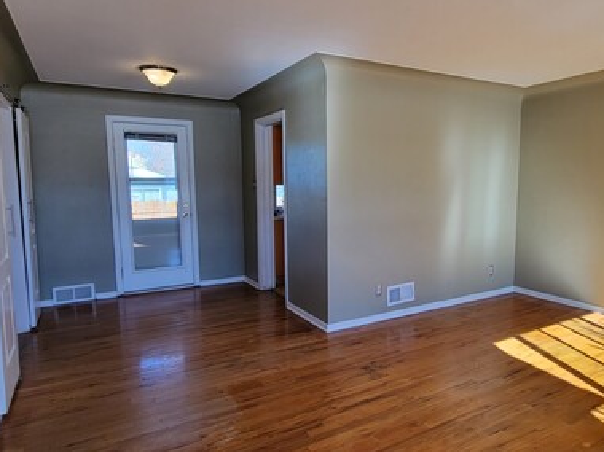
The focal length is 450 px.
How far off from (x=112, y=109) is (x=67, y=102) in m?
0.42

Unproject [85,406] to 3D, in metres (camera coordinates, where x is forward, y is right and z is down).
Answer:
(2.86, -1.29, 1.09)

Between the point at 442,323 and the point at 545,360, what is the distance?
104cm

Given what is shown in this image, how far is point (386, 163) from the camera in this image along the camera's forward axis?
160 inches

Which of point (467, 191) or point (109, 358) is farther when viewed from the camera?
point (467, 191)

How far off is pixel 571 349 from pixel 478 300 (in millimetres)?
1459

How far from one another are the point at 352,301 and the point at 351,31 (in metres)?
2.28

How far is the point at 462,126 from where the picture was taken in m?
4.46

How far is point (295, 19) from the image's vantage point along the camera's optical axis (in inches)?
113

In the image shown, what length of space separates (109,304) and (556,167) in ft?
16.5

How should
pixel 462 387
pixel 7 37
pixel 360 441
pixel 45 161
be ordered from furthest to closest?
pixel 45 161, pixel 7 37, pixel 462 387, pixel 360 441

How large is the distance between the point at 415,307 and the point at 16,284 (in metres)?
3.60

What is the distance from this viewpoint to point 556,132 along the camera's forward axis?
14.7ft

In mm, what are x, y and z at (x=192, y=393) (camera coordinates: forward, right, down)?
(2945, -683, 1069)

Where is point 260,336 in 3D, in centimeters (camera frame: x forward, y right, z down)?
(395, -34, 96)

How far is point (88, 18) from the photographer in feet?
9.71

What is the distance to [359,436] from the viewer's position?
237 cm

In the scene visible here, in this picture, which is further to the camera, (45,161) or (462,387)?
(45,161)

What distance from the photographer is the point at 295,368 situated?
10.7 feet

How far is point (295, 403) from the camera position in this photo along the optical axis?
276 centimetres

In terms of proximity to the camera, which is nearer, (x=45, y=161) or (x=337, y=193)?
(x=337, y=193)

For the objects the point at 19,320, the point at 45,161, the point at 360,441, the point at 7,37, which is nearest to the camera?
the point at 360,441

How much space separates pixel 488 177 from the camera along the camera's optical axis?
472cm
